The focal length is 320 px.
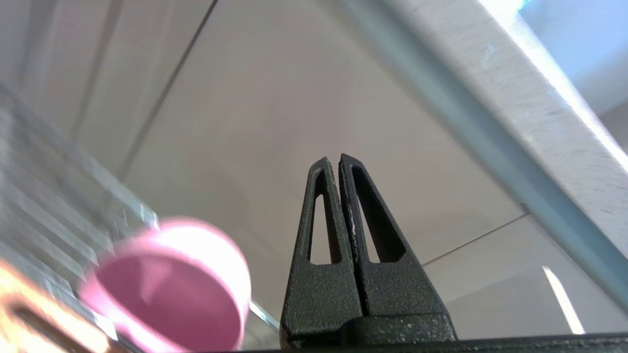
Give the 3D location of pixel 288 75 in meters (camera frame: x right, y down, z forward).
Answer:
(-0.022, -0.097, 0.290)

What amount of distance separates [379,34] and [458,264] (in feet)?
0.873

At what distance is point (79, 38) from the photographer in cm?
30.0

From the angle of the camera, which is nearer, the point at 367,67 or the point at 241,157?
the point at 367,67

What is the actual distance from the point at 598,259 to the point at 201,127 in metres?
0.416

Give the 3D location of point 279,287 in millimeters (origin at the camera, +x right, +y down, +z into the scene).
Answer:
(-49, 154, 466)

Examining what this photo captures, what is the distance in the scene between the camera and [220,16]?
0.900ft

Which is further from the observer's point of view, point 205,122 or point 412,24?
point 205,122

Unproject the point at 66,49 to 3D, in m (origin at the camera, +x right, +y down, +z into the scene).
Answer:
(-0.237, -0.128, 0.305)

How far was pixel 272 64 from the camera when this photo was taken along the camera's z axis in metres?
0.287

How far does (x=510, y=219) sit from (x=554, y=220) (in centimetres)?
3.5

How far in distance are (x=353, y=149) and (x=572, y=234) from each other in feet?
0.720

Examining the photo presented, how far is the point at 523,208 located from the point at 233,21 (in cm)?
31.8

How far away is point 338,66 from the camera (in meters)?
0.274

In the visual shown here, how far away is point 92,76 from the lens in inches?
13.22

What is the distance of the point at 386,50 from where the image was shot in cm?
25.2

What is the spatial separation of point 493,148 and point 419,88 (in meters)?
0.082

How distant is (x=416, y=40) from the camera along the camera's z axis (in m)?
0.233

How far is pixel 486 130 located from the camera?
25.9 centimetres

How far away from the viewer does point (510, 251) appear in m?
0.333
